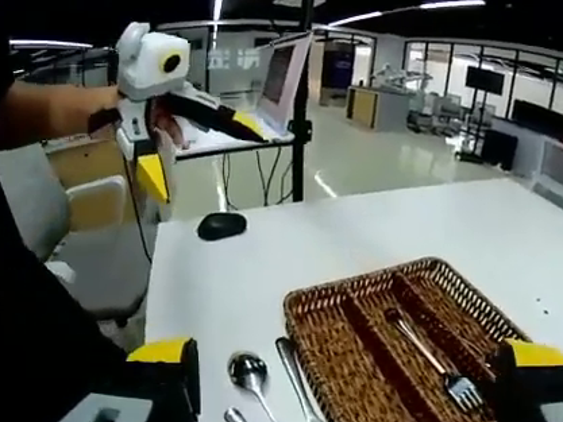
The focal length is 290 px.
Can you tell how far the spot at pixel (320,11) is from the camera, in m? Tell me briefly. Somewhere near 5.41 m.
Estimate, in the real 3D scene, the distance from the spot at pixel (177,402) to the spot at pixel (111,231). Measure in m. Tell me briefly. That's roughly 1.21 m.
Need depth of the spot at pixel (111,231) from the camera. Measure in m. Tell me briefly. 1.05 m.
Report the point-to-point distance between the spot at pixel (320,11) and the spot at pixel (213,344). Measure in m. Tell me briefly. Around 7.04 m.
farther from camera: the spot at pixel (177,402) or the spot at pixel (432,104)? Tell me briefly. The spot at pixel (432,104) is more distant.
